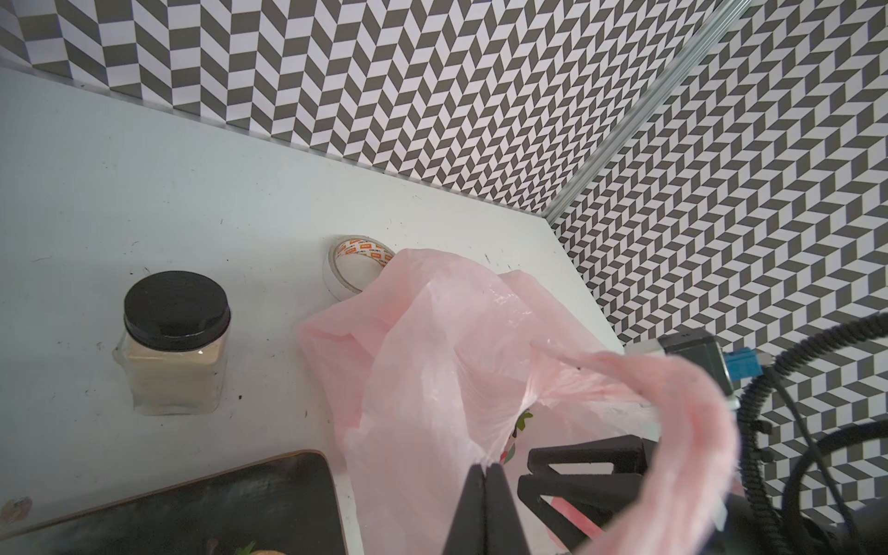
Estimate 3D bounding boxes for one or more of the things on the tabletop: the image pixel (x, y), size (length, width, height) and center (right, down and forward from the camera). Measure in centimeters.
- glass jar: [171, 351], [4.7, 4.5, 10.8], [-17.1, 5.1, 21.7] cm
- tape roll: [339, 285], [9.1, 5.9, 2.0], [-10.9, -1.4, 38.9] cm

